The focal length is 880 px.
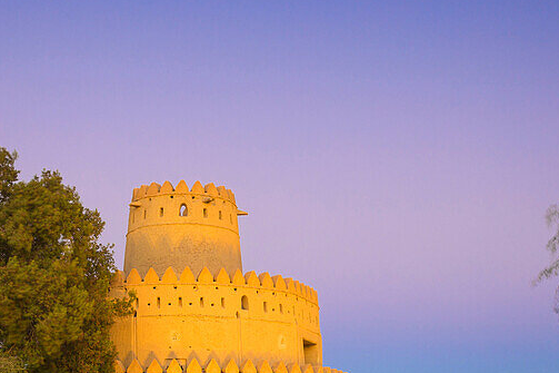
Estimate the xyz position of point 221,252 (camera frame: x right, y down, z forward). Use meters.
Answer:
(-2.67, 3.03, 40.21)

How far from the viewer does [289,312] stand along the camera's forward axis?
38.9 meters

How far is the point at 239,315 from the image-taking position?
37.1 m

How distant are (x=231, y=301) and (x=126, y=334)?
15.4 feet

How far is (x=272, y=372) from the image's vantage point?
34558 mm

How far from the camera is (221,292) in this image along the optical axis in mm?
37164

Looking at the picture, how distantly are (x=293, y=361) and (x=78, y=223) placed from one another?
1160cm

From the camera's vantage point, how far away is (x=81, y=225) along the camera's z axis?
33.0 metres

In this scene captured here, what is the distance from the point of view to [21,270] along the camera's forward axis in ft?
96.8

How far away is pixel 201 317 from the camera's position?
36.5 m

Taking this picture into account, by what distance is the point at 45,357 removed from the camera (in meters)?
30.2

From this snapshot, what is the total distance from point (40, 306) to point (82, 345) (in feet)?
7.93

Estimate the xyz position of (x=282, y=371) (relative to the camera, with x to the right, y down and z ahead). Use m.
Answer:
(0.13, 7.41, 34.83)

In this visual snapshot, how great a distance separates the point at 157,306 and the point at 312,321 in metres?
8.34

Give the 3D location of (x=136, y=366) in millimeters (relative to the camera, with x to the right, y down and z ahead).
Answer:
(-5611, 7033, 33655)

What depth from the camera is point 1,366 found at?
63.1ft

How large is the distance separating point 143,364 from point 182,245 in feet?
21.1

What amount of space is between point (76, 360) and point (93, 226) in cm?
541
